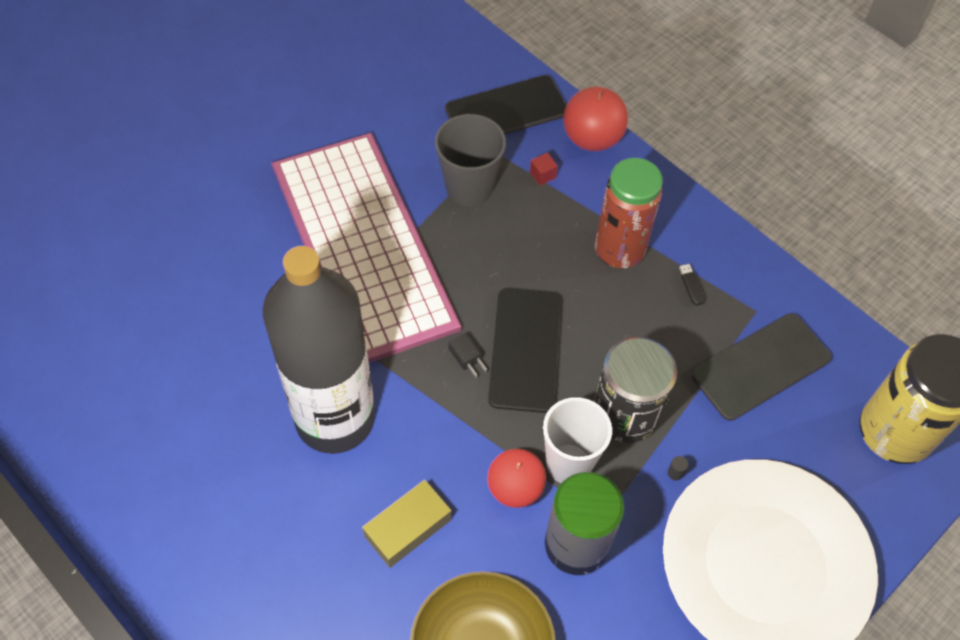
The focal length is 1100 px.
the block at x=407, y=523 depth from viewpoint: 111 cm
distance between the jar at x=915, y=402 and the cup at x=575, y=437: 34 cm
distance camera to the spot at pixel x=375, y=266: 127 cm
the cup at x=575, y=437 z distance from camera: 117 cm
